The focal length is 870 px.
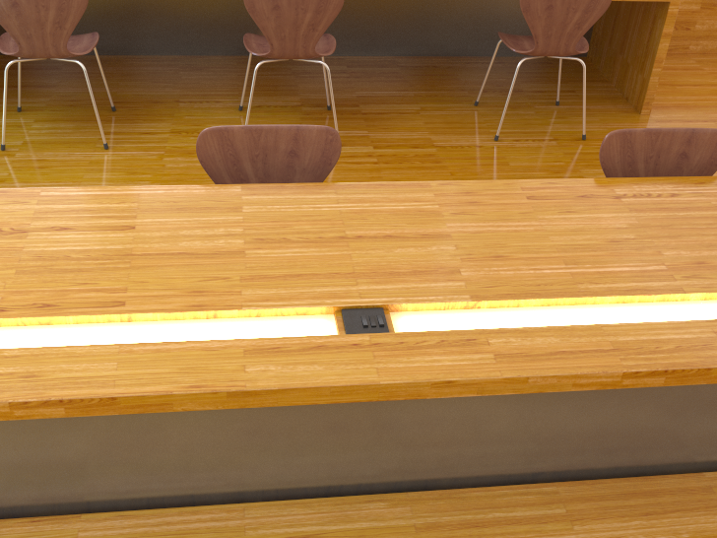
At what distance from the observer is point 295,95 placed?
413cm

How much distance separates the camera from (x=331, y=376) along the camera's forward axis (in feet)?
5.50

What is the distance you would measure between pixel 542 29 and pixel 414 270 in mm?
2016

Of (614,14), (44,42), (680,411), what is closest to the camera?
(680,411)

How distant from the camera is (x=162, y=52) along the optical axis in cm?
441

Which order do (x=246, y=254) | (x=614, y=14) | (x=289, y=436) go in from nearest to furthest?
(x=289, y=436), (x=246, y=254), (x=614, y=14)

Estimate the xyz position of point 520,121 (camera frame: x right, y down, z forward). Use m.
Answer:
(0.75, -0.68, 4.05)

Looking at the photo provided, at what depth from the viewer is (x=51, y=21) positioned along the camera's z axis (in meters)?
3.26

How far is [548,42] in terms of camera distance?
366 centimetres

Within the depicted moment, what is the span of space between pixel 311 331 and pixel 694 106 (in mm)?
3187

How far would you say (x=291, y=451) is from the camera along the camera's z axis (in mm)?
1766

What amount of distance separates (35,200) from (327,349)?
2.89 ft

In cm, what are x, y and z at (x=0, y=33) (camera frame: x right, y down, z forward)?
(-177, -116, 424)

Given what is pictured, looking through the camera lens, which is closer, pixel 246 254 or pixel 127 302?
pixel 127 302

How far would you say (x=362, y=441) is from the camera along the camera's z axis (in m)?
1.78

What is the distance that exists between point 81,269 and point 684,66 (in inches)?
152

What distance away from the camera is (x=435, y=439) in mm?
1805

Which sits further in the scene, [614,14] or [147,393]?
[614,14]

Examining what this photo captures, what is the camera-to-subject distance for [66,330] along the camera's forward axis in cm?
177

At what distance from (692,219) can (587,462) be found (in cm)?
73

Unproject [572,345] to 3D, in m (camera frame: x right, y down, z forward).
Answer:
(0.44, 0.16, 1.80)

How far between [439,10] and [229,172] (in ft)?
8.24

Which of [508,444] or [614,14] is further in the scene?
[614,14]
